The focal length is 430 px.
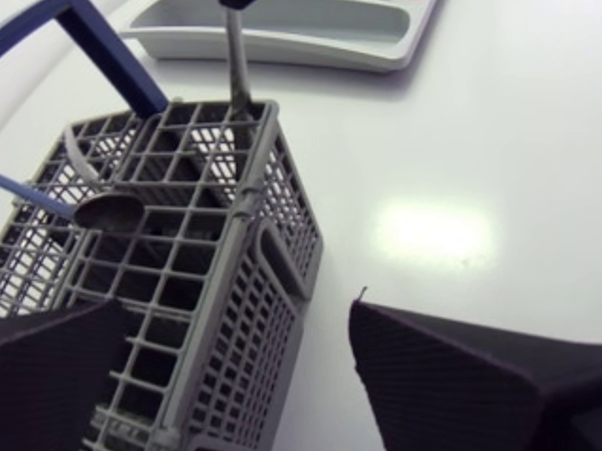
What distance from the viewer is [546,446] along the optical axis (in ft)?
0.139

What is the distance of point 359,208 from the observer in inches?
11.68

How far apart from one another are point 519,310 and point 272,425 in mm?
156

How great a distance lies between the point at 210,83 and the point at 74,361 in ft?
1.322

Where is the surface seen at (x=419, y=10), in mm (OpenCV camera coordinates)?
(119, -200, 359)

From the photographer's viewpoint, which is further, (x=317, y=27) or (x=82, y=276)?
(x=317, y=27)

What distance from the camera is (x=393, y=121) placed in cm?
33.3

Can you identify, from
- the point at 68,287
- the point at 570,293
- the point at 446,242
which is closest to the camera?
the point at 68,287

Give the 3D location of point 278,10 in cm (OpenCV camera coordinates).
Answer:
(-2.0, -23.8, 43.3)

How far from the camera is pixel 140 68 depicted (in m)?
0.191

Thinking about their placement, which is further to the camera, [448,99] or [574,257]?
[448,99]

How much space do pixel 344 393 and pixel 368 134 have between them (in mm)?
198

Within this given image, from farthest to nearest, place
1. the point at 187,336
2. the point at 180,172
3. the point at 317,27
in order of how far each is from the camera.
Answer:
the point at 317,27 > the point at 180,172 > the point at 187,336

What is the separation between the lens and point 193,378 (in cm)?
13.5

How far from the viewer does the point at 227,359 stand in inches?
6.49

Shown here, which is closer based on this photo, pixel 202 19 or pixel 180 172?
pixel 180 172

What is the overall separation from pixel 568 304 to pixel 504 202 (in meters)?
0.083

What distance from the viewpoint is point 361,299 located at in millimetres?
258

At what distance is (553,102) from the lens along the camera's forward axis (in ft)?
0.990

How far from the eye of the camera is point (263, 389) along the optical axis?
20.3 centimetres

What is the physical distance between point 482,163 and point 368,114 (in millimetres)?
105

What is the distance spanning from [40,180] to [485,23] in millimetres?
422

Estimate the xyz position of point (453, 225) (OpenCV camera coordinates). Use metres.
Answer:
(0.101, 0.001, 0.270)
